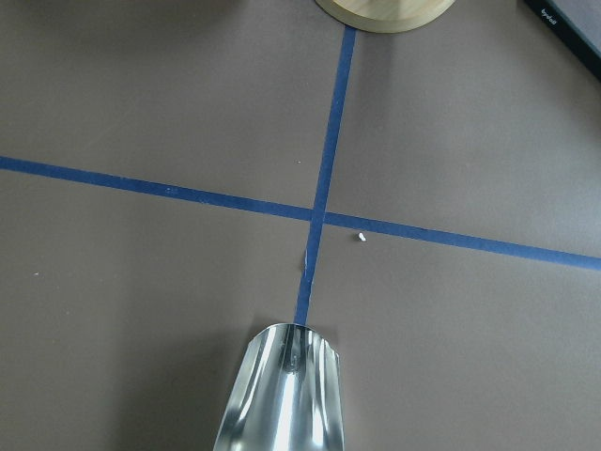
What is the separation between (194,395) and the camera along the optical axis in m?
0.35

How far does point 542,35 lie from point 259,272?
0.31m

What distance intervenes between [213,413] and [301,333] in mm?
97

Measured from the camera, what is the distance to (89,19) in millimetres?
351

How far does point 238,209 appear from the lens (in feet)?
1.16

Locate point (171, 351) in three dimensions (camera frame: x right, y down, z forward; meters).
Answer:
(-0.105, 0.103, 0.349)

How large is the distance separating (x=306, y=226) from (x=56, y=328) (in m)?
0.22

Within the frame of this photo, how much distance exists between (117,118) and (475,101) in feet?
0.96

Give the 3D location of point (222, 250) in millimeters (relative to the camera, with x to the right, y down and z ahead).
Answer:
(-64, 21, 352)

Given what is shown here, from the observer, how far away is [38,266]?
347 millimetres

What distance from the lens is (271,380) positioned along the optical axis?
0.33m

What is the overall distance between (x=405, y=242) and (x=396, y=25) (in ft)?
0.58

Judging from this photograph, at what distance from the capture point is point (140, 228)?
1.148 feet

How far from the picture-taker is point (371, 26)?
0.35 metres

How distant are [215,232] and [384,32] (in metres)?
0.21

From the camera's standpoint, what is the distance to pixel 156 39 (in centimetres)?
35.2

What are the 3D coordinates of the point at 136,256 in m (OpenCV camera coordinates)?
(-0.133, 0.026, 0.349)

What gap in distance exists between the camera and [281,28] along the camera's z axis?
356 millimetres
